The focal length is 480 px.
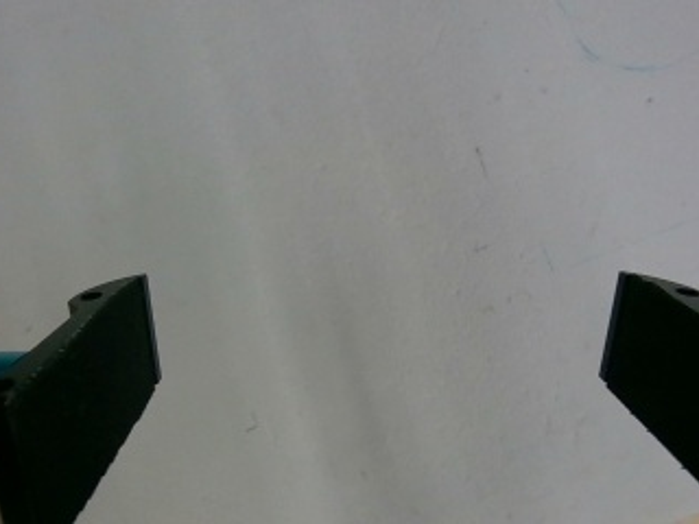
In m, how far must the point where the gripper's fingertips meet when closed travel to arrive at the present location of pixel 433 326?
0.113

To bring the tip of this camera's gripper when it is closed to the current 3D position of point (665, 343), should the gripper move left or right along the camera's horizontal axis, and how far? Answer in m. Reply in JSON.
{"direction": "right", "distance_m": 0.051}

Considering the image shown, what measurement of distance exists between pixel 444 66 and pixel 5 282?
0.225 metres

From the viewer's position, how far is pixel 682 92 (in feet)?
0.756

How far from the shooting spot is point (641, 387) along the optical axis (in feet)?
0.296

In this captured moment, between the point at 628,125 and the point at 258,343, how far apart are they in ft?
0.655

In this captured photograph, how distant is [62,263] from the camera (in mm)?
208

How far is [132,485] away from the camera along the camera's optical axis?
20.5 centimetres

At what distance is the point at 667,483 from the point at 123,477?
24.5cm

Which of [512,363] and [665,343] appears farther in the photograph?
[512,363]

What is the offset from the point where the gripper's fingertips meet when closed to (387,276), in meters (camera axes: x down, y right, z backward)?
(0.000, 0.014, -0.105)

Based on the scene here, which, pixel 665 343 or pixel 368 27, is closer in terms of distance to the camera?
pixel 665 343

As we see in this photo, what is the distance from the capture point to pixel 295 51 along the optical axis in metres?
0.220

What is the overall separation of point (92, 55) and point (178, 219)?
8.8cm

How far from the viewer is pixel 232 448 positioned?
0.685 ft

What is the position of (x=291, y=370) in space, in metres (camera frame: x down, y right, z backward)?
(0.049, -0.026, -0.212)

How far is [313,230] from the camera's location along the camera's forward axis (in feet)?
0.709

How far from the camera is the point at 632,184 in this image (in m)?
0.227

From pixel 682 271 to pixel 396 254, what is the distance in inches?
5.26

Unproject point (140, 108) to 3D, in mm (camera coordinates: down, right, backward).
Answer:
(-71, -97, -214)

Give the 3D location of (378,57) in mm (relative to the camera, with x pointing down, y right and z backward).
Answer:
(-95, 13, -222)

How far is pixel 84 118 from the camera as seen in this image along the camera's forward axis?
0.213 meters

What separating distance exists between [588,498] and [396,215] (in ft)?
0.508

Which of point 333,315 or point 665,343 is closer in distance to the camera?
point 665,343

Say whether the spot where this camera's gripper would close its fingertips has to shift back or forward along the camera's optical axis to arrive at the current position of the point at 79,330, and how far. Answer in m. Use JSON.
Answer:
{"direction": "back", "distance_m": 0.041}
